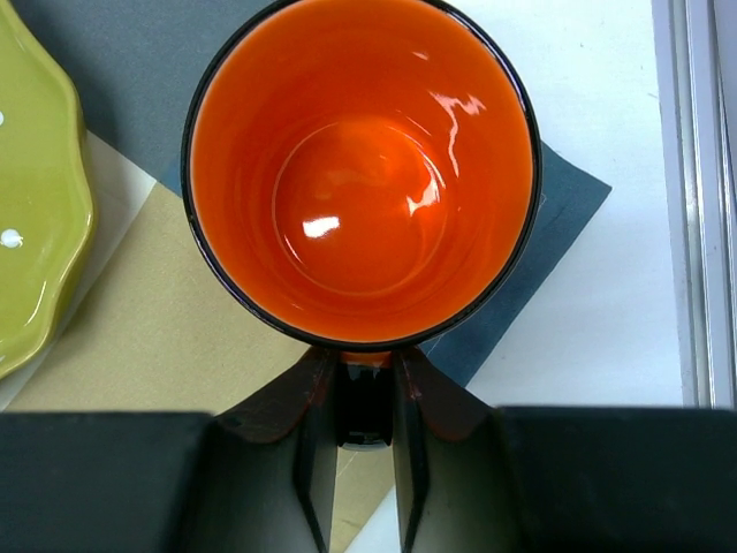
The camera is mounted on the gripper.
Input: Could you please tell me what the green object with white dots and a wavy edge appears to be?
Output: A plate or shallow dish
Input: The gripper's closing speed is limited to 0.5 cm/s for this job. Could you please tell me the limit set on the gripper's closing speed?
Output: The gripper's closing speed is limited to 0.5 cm/s.
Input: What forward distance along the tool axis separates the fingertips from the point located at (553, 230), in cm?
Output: 6.0
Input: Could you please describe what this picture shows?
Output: A gripper's two dark jaws are closed around the handle of a mug with a glossy orange inside and a black rim, above a surface with dark, tan and white areas, with part of a green dish at the left.
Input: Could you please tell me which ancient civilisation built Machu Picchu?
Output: Machu Picchu was built by the Inca civilisation.
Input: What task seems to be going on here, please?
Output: Gripping a mug by its handle
